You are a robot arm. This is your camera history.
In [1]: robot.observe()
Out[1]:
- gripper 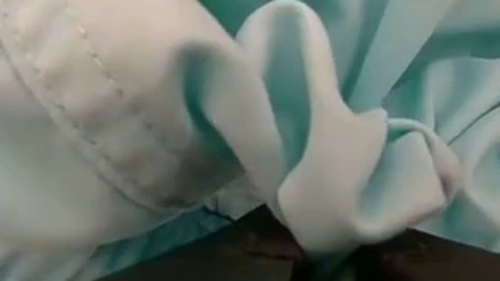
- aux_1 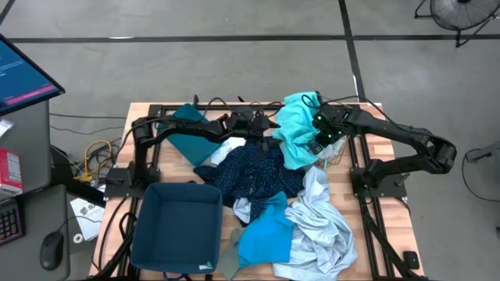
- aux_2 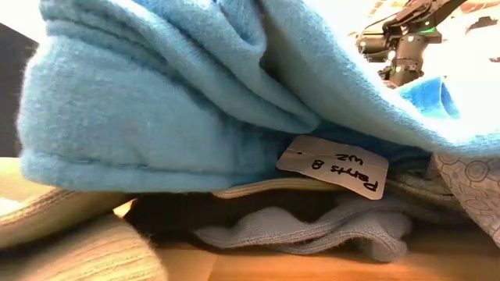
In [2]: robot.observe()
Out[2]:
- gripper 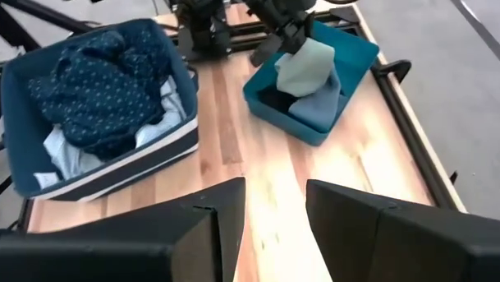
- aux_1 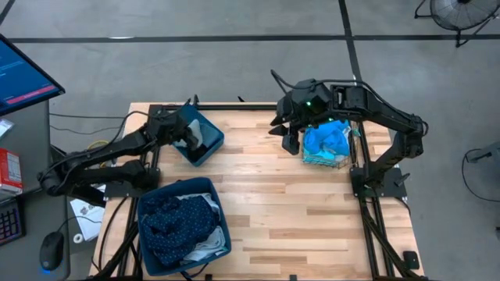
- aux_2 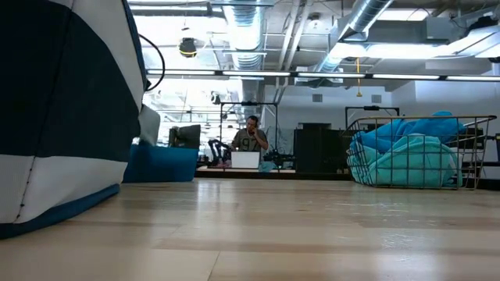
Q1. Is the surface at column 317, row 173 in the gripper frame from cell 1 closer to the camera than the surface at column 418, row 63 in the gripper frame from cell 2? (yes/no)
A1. yes

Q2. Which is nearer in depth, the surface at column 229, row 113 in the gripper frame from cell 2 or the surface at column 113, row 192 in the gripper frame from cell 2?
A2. the surface at column 113, row 192 in the gripper frame from cell 2

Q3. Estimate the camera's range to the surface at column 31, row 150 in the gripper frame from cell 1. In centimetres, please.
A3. 9.2 centimetres

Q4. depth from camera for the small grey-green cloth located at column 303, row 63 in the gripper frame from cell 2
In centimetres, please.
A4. 45.8 centimetres

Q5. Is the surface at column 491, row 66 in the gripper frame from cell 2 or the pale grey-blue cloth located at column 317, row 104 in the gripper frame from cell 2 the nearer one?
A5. the pale grey-blue cloth located at column 317, row 104 in the gripper frame from cell 2

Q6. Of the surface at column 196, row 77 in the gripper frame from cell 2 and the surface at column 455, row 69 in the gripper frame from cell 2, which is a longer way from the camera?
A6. the surface at column 455, row 69 in the gripper frame from cell 2

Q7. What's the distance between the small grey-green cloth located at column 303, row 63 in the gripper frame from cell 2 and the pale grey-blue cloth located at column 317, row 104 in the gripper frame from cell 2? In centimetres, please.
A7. 8.6 centimetres

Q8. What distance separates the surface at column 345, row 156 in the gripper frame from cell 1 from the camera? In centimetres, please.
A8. 8.4 centimetres

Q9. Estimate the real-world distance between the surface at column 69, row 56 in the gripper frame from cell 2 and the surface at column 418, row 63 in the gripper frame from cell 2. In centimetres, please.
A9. 194.8 centimetres

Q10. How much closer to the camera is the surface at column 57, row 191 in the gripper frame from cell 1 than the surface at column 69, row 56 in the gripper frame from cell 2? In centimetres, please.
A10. 36.0 centimetres

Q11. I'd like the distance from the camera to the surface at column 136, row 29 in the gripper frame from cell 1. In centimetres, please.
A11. 8.5 centimetres

